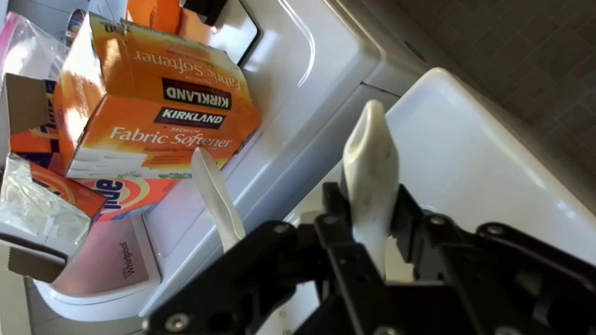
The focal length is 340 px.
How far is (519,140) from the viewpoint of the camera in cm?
25.1

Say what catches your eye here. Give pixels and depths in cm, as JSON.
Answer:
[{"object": "brush", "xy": [372, 172], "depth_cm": 14.5}]

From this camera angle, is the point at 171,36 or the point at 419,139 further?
the point at 171,36

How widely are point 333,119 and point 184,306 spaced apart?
1.127 feet

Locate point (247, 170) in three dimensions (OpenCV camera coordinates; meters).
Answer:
(-0.072, 0.003, 0.455)

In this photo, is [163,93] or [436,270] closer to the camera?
[436,270]

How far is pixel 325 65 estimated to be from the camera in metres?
0.370

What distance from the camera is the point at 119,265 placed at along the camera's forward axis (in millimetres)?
588

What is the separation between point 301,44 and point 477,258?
1.132 ft

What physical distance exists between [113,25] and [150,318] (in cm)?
33.9

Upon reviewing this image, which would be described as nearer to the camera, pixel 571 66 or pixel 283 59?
pixel 283 59

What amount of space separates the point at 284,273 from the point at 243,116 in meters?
0.313

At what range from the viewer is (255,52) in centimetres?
44.9

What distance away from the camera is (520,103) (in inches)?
41.84

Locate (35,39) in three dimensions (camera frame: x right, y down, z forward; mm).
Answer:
(-491, -240, 634)

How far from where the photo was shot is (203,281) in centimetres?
9.3

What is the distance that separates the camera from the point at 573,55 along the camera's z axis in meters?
0.975

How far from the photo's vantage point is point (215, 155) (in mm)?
445
